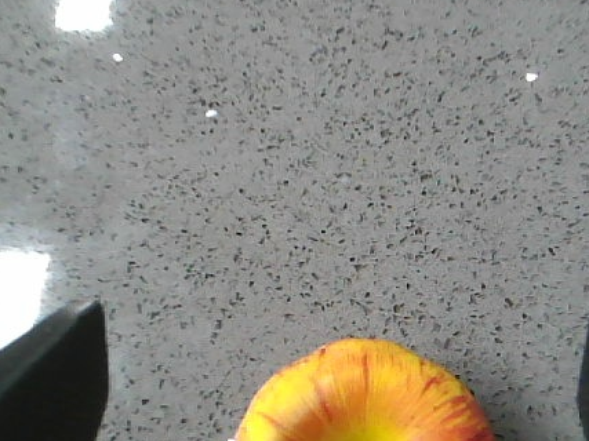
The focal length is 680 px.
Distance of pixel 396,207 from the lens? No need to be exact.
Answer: 26 centimeters
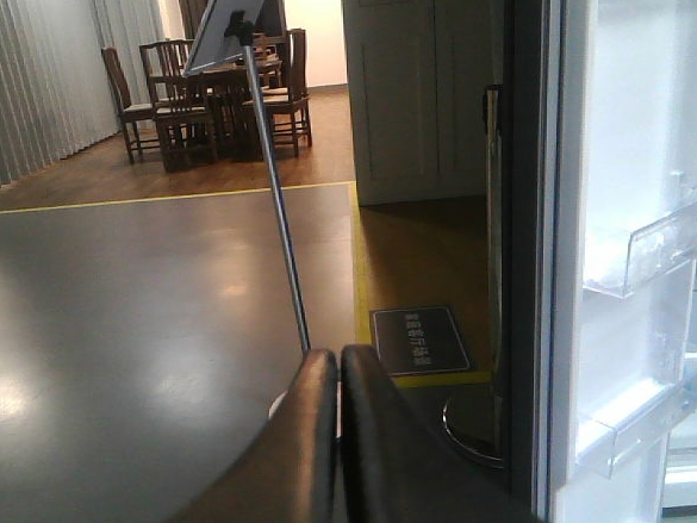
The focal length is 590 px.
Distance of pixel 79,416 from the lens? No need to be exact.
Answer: 179 centimeters
